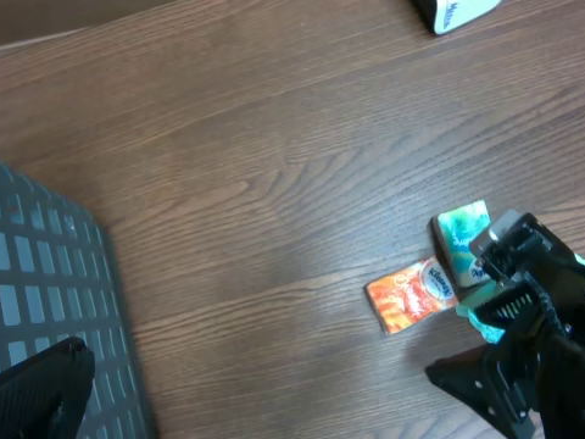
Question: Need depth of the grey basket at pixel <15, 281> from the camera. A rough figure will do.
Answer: Measured from the camera, the grey basket at pixel <15, 281> is 25 cm away.

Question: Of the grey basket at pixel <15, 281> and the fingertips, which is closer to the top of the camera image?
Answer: The grey basket at pixel <15, 281> is nearer the top of the camera image than the fingertips.

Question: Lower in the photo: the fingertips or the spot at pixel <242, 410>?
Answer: In the photo, the spot at pixel <242, 410> appears lower than the fingertips.

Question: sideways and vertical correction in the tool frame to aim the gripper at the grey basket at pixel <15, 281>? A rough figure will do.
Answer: To center the grey basket at pixel <15, 281> on the tool axis, the gripper moves 19 cm left and 7 cm down.

